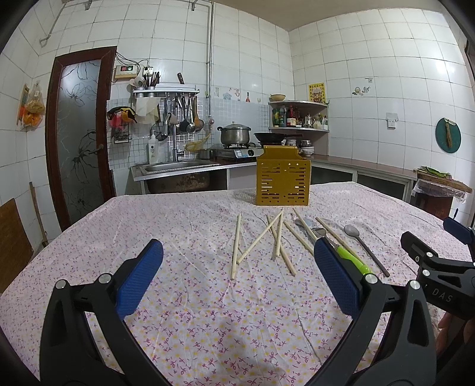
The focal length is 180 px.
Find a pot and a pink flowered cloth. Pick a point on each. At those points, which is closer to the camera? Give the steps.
Pot: pixel (233, 134), depth ≈ 143.8 cm
Pink flowered cloth: pixel (269, 326), depth ≈ 15.0 cm
Depths: 15.0 < 143.8
Closer to the camera: pink flowered cloth
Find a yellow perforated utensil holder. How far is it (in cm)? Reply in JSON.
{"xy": [282, 183], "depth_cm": 49.5}
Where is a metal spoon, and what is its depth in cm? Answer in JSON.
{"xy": [352, 231], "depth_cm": 31.8}
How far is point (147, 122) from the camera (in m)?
1.238
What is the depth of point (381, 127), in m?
1.420
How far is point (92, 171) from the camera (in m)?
1.172
